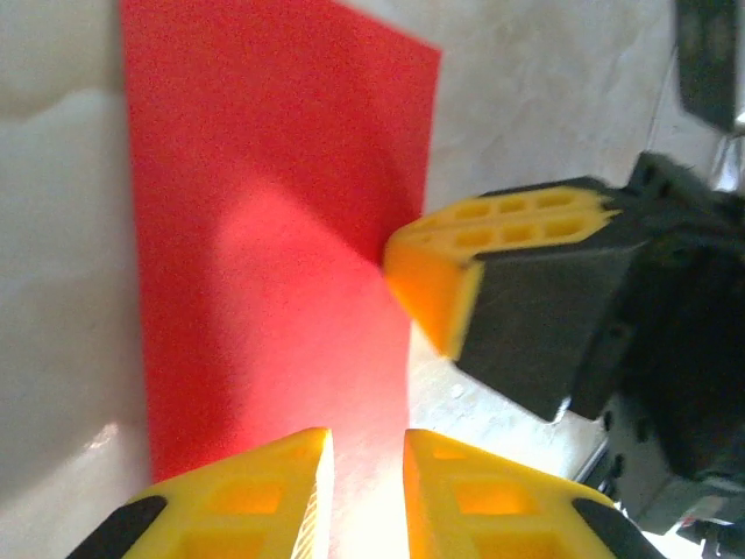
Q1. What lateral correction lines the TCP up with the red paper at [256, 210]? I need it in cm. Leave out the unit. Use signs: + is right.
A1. -2.8

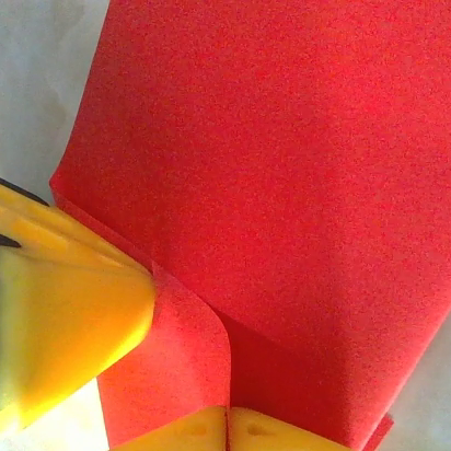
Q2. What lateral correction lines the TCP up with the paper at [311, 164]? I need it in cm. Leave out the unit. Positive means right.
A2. +1.6

